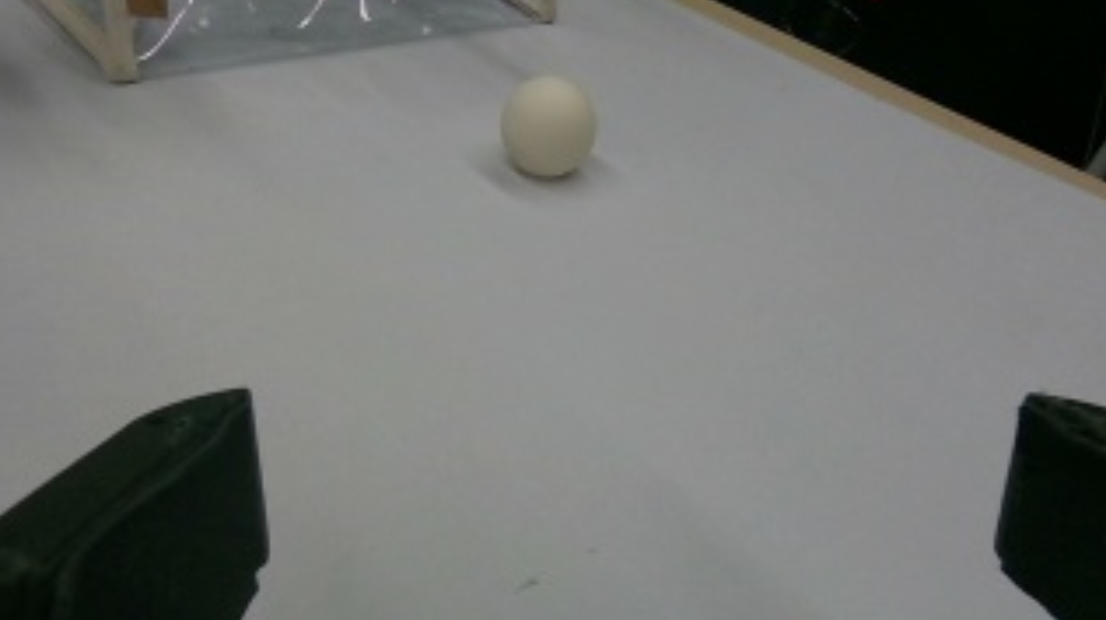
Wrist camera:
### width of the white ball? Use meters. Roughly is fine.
0.04

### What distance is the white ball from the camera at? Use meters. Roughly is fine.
0.30

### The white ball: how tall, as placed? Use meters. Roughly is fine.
0.04

